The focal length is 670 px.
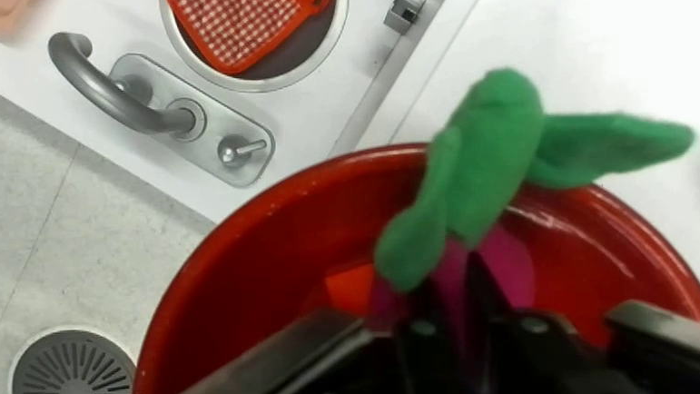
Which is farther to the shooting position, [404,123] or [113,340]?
[113,340]

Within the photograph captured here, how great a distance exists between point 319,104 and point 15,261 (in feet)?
2.547

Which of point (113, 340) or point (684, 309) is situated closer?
point (684, 309)

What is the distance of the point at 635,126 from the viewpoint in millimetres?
152

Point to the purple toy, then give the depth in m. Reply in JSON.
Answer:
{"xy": [510, 261], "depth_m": 0.179}

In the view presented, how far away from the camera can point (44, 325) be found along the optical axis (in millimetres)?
1140

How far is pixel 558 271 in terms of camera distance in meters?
0.180

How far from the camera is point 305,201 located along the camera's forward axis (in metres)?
0.172

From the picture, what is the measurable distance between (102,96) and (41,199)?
29.84 inches

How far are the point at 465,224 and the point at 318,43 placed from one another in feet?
1.578

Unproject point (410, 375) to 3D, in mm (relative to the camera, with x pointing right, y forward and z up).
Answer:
(10, 104, -28)

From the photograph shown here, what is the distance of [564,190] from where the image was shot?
0.168 metres

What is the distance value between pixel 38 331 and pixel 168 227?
0.305m

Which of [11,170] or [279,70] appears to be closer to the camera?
[279,70]

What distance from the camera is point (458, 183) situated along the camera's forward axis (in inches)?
5.82

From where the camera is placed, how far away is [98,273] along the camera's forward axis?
3.696 feet

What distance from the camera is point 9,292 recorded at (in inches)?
44.64

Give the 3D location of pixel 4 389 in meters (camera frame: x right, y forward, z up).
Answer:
(-0.619, 1.158, -0.344)
